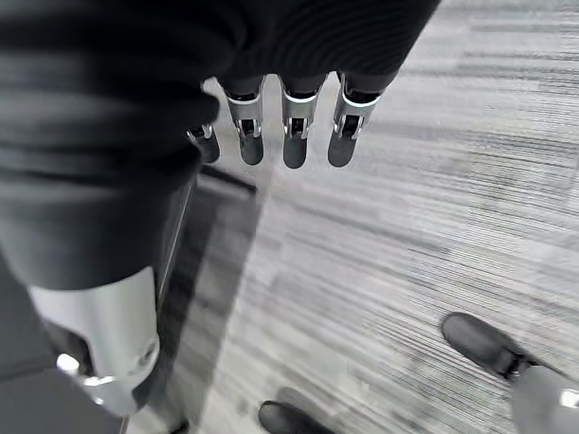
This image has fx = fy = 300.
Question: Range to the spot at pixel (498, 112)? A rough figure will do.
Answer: 56 centimeters

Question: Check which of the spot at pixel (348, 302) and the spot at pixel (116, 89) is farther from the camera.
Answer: the spot at pixel (348, 302)

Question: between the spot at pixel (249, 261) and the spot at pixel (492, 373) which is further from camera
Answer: the spot at pixel (249, 261)

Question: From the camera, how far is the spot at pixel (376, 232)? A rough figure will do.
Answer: 62 centimeters

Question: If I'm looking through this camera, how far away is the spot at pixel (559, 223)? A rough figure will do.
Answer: 50 centimeters

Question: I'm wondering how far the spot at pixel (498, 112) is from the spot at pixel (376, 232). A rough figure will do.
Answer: 30 centimeters

